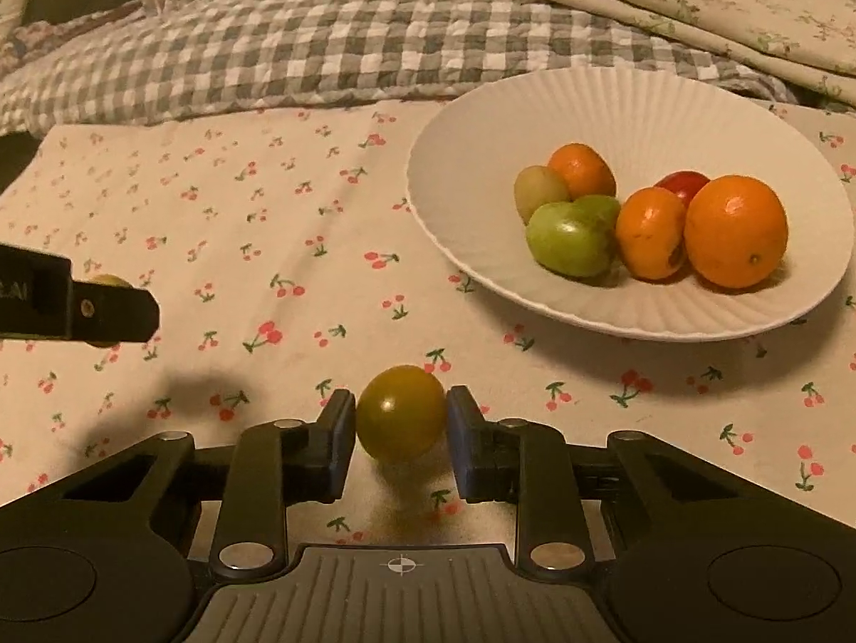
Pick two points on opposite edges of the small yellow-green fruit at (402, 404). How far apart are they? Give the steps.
Real span ≈ 2.6 cm
Edges: (402, 365), (402, 462)
Span in pixels = 462 - 365 = 97 px
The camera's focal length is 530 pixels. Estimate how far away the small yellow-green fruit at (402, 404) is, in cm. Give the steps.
Distance = focal length · real span / span in pixels = 530 · 2.6 / 97 = 14.2 cm
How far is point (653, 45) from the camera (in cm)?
33.2
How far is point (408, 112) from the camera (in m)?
0.360
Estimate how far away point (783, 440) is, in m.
0.149
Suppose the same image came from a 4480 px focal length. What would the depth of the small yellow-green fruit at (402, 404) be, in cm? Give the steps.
Distance = focal length · real span / span in pixels = 4480 · 2.6 / 97 = 120.1 cm
